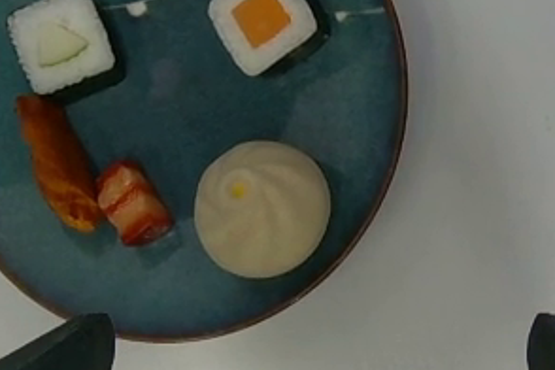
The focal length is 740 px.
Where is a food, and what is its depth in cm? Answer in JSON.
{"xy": [263, 210], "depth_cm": 29.4}
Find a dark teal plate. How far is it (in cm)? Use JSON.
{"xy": [182, 106], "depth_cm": 34.3}
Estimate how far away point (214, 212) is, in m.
0.30
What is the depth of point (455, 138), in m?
0.33
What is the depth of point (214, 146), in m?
0.34
